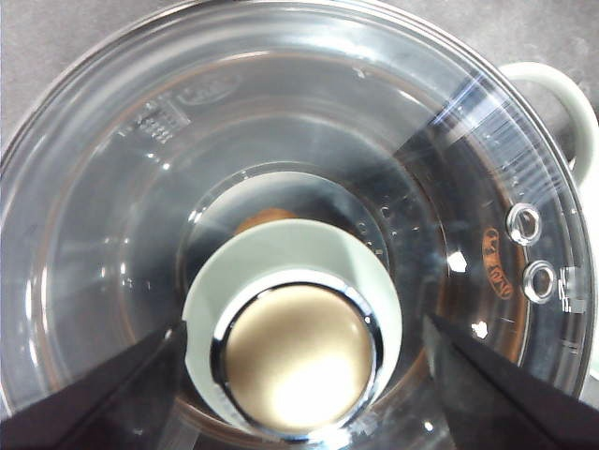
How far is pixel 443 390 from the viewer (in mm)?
111

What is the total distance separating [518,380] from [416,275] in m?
0.18

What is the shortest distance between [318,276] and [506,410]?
2.04 inches

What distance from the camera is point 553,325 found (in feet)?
0.59

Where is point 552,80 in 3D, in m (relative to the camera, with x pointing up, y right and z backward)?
(0.063, 0.106, -0.188)

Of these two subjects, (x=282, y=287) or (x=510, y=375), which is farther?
(x=282, y=287)

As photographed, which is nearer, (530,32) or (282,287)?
(282,287)

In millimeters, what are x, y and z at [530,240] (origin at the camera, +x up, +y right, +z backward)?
(-7, 92, -179)

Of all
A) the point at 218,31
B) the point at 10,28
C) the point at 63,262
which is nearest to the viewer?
the point at 218,31

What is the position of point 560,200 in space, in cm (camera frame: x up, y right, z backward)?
(1.0, 10.1, -17.4)

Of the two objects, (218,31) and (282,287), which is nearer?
(282,287)

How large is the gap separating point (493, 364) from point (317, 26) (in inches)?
5.26

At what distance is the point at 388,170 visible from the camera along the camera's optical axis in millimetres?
258

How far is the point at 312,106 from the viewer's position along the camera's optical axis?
23.2cm

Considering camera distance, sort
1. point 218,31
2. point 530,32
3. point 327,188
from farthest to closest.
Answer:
1. point 530,32
2. point 327,188
3. point 218,31

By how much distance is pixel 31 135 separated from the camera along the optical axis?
0.16 metres

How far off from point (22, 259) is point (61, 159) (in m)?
0.04

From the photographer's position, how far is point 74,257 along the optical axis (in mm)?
191

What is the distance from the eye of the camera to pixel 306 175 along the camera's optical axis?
263 mm

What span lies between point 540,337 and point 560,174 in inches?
2.73

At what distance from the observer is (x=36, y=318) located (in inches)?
6.86

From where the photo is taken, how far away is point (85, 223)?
0.624 feet

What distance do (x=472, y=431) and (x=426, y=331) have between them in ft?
0.10
